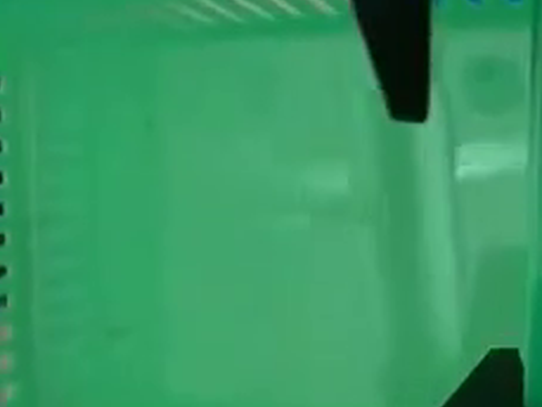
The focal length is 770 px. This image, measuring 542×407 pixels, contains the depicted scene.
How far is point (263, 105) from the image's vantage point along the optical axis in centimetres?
18.8

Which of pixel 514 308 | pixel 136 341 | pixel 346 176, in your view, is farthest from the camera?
pixel 136 341

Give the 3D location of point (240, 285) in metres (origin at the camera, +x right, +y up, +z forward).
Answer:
(-0.007, -0.020, 0.191)

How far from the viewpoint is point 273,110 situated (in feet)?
0.610

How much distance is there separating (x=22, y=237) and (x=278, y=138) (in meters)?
0.079

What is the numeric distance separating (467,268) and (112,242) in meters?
0.095

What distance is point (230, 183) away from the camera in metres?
0.193

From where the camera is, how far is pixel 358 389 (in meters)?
0.172

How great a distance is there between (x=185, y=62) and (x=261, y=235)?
46mm

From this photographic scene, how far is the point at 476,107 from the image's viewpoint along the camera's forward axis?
0.519 feet

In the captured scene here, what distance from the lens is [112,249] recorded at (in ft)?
0.691

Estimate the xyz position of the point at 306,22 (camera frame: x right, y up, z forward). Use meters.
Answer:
(0.009, 0.040, 0.178)

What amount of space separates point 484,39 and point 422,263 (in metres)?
0.050

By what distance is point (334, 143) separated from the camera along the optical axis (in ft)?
0.582

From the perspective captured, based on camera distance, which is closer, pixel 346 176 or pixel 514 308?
pixel 514 308

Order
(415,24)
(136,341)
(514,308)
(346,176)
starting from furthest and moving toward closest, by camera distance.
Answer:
(136,341) > (346,176) > (514,308) > (415,24)

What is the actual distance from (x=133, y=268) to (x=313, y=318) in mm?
52

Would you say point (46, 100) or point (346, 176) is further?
point (46, 100)

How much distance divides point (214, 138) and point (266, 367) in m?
0.056

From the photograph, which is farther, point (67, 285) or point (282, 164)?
point (67, 285)

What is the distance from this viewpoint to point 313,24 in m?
0.178

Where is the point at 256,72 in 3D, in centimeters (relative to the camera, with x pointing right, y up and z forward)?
(-0.2, 3.1, 18.8)

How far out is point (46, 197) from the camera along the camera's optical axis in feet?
0.727
